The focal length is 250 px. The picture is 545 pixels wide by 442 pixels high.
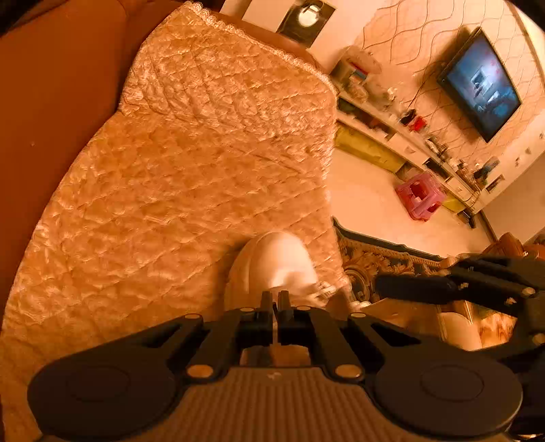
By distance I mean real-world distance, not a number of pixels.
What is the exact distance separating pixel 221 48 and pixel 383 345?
59.5 centimetres

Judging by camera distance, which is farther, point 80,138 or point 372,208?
point 372,208

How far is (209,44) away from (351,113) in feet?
4.333

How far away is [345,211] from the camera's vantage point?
1.284 metres

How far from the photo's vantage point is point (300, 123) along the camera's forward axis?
555mm

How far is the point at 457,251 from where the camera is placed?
1924mm

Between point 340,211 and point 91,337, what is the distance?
120.7 cm

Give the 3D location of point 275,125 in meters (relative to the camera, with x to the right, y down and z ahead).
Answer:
(-0.003, -0.252, 0.535)

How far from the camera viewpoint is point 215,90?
1.508 ft

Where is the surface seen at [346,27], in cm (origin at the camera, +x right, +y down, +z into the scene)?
(44.6, -134.7, 116.2)

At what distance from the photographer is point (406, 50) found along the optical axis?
4.184 feet

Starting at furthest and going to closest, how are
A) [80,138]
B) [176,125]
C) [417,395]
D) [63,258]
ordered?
[176,125]
[80,138]
[63,258]
[417,395]

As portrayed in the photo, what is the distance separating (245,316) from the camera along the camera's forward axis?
100 millimetres

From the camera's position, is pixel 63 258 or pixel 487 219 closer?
pixel 63 258

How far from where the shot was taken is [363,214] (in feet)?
4.504

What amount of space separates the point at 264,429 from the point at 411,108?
7.290 ft

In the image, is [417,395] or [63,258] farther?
[63,258]

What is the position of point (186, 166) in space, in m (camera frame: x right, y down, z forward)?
(-0.148, -0.115, 0.385)

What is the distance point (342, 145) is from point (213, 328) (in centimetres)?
178.7

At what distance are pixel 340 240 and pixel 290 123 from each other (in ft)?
2.241

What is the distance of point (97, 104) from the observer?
1.074 feet

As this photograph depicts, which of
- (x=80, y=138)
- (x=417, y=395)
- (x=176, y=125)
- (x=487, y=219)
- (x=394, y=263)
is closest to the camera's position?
(x=417, y=395)

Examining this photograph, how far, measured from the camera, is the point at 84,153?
0.979ft
